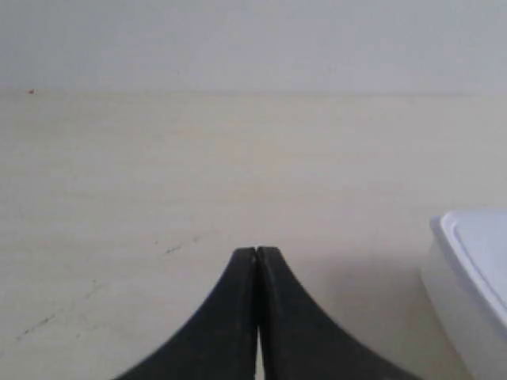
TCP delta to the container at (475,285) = right by 15.4cm / down by 9.8cm / forward by 12.9cm
